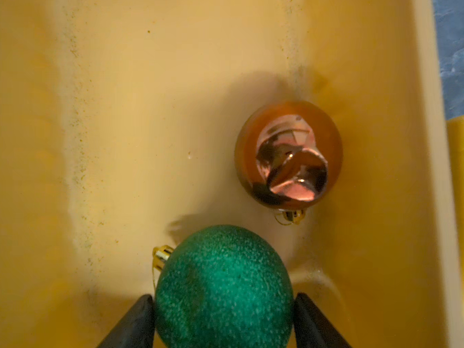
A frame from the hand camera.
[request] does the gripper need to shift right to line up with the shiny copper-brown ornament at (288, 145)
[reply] yes
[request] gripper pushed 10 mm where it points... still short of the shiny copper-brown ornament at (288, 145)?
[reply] yes
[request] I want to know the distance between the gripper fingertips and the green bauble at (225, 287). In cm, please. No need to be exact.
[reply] 3 cm
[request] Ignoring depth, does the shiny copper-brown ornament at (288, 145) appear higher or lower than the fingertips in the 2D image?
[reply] higher
